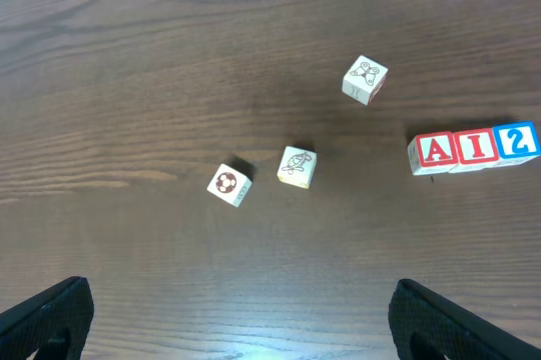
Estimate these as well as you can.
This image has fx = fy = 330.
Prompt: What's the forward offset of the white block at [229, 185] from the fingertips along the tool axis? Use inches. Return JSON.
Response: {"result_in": 8.3}

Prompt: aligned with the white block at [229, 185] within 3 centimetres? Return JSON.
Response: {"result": false}

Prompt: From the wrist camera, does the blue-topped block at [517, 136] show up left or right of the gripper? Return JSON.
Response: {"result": "right"}

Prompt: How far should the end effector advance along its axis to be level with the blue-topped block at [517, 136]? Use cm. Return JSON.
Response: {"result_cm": 18.4}

